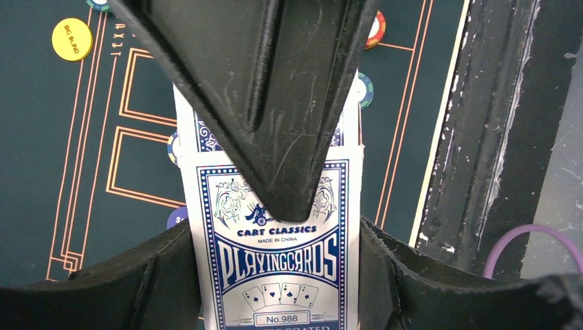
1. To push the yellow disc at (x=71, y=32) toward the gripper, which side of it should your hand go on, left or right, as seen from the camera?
Left
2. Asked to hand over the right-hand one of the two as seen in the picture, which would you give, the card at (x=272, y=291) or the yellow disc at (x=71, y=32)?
The card
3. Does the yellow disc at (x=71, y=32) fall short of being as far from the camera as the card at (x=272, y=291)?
No
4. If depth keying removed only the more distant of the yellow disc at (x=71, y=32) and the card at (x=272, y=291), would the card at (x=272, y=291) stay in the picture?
Yes
